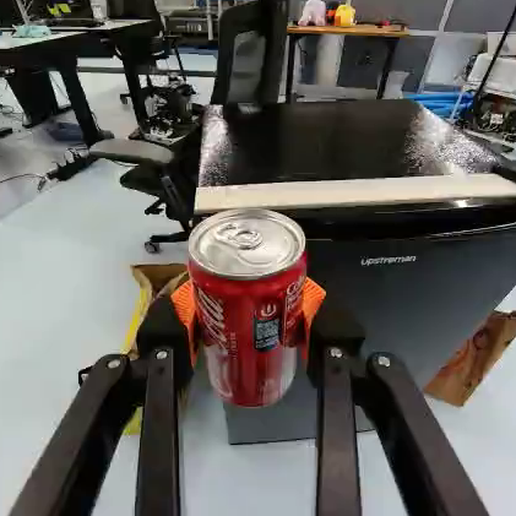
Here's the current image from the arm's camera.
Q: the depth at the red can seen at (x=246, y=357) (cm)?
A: The camera is 15.0 centimeters from the red can seen at (x=246, y=357).
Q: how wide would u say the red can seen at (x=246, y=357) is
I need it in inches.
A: Something like 1.9 inches.
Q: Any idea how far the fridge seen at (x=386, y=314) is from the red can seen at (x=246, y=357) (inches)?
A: 15.1 inches or so.
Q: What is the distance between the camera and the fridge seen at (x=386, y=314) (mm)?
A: 460 millimeters.
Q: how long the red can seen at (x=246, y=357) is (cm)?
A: Roughly 11.6 centimeters at its longest.
